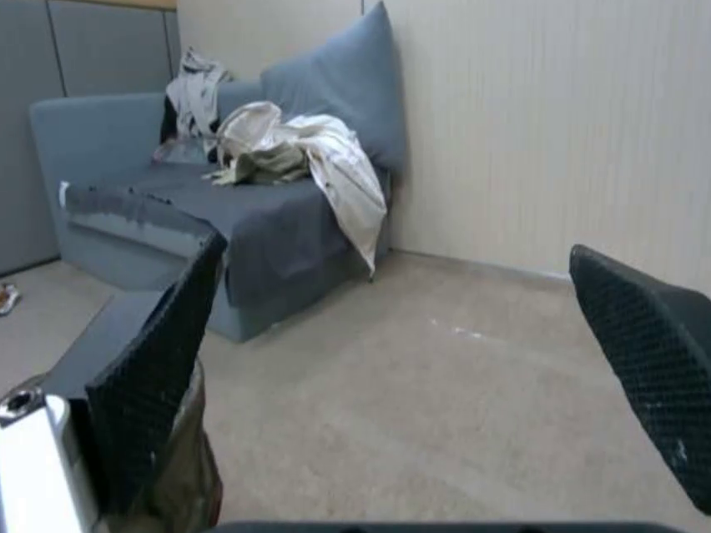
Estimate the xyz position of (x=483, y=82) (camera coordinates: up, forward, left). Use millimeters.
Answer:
(457, 1345, -425)

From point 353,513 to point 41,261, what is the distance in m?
1.962

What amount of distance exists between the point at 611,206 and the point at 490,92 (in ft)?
1.506

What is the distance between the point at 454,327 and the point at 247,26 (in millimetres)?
1480

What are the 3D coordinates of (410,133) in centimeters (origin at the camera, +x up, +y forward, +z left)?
(37.6, 154.0, -20.6)

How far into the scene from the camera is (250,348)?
1138 millimetres

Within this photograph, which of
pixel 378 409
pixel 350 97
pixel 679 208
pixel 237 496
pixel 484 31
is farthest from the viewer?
pixel 350 97

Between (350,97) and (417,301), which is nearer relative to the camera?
(417,301)

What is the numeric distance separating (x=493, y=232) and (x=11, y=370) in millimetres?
1497

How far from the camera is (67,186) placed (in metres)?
1.639

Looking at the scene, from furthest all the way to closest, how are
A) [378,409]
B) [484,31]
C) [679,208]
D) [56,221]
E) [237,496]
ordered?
[56,221]
[484,31]
[679,208]
[378,409]
[237,496]

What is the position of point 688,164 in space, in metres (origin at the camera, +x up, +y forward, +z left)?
(0.207, 1.072, -0.899)

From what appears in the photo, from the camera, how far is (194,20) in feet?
7.032

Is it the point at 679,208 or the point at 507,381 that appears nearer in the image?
the point at 507,381

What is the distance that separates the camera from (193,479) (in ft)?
1.504

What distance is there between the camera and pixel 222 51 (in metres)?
2.067

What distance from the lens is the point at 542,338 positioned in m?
1.037

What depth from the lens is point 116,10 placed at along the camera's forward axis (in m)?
1.989

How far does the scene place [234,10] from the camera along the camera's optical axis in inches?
77.29

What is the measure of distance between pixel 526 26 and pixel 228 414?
118.1 cm

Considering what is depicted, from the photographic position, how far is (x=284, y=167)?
4.410 feet

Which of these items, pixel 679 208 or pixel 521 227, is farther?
pixel 521 227

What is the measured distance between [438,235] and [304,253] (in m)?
0.585
